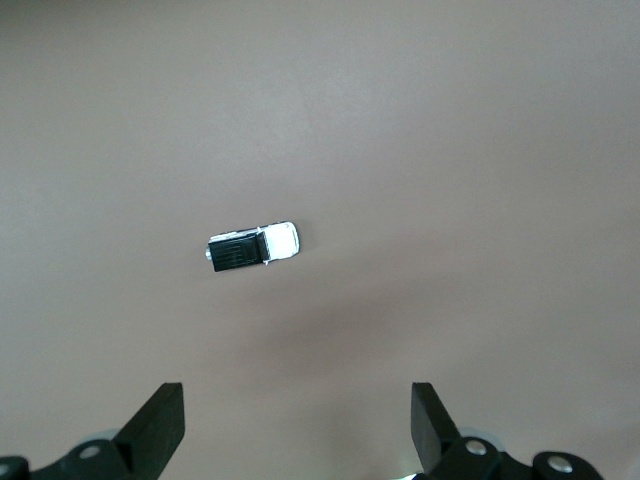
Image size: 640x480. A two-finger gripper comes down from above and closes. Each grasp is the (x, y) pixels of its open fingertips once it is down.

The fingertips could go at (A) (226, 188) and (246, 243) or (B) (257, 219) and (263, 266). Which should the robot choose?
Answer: B

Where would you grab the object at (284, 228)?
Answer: [[250, 221], [259, 267]]

